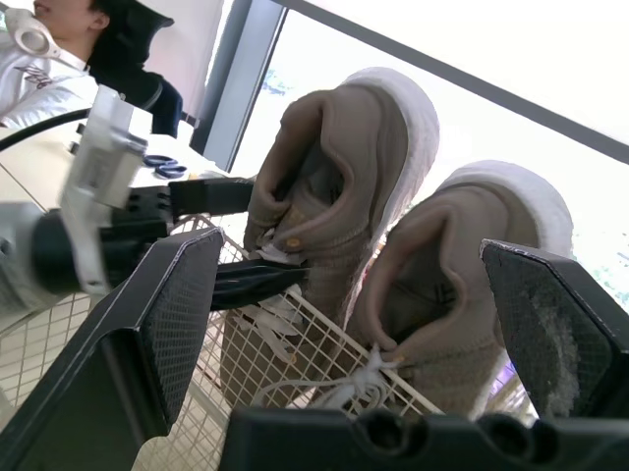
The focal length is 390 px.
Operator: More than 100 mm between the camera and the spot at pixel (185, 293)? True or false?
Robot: false
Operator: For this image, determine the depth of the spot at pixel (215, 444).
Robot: 26.8 cm
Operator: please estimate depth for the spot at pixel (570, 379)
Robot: 6.6 cm
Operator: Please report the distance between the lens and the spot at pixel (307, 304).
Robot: 20.6 cm
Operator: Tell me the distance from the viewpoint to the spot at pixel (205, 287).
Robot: 9.2 cm
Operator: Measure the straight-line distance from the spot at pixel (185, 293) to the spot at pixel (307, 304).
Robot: 13.5 cm
